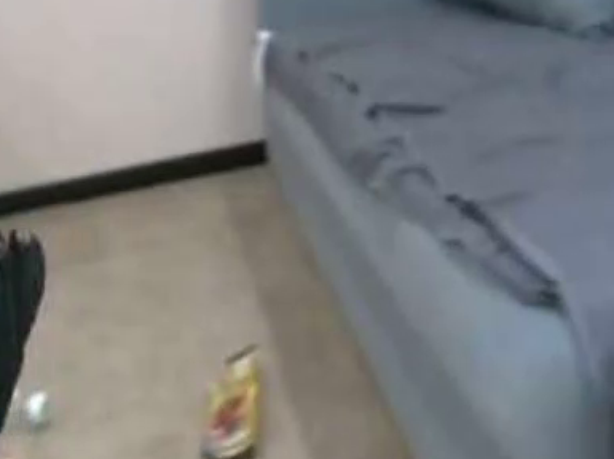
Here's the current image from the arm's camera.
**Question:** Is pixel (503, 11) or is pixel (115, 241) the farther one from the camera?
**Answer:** Pixel (115, 241).

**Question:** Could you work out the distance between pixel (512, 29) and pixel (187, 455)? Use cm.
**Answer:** Approx. 74 cm.

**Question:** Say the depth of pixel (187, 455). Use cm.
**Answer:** Approx. 102 cm.

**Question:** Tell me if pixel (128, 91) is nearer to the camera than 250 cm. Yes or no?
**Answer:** Yes.

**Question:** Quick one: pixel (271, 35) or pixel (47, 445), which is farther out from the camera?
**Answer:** Pixel (271, 35).

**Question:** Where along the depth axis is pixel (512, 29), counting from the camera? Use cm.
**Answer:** Approx. 129 cm.

